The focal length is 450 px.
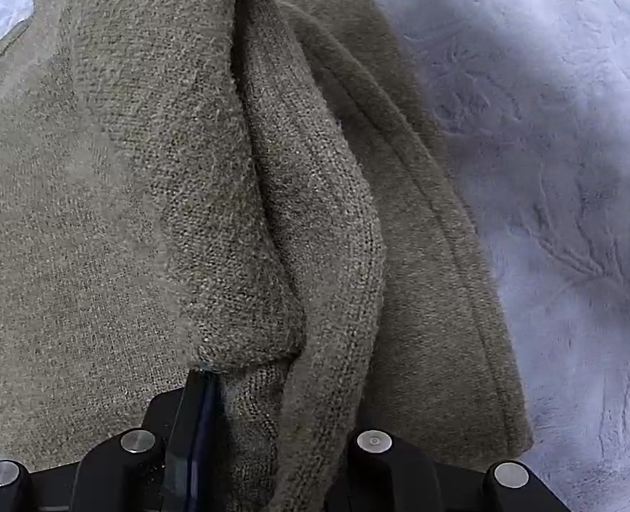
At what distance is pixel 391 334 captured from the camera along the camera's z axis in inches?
5.45

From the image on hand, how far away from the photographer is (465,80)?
18.5 cm

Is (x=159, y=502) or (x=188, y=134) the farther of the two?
(x=188, y=134)

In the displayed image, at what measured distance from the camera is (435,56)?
19.1 cm

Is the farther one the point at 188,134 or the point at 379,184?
the point at 379,184

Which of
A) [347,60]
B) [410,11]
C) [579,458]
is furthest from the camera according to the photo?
[410,11]

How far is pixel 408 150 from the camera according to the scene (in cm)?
15.6

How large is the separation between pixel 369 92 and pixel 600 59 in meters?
0.131

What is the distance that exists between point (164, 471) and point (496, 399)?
0.330ft

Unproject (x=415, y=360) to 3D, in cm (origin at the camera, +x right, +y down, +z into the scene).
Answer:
(3.1, 3.2, 13.4)

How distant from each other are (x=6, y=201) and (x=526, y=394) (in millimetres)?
211

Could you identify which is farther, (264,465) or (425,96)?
(425,96)

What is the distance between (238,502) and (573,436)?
0.427 feet

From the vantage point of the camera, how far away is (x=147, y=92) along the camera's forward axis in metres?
0.091

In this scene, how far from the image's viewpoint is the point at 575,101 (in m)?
0.174

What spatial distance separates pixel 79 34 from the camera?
94 millimetres

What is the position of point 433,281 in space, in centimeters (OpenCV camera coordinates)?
(3.8, 0.8, 13.9)

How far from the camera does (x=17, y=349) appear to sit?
12.9cm

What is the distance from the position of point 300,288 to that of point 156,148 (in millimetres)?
44

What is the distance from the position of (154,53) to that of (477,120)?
0.457ft

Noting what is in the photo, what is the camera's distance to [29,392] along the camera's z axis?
123 millimetres

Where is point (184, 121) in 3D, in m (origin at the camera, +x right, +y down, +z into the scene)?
(-0.028, -0.029, 0.090)

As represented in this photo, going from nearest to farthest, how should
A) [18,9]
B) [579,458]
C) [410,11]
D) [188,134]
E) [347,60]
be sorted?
1. [188,134]
2. [579,458]
3. [347,60]
4. [410,11]
5. [18,9]
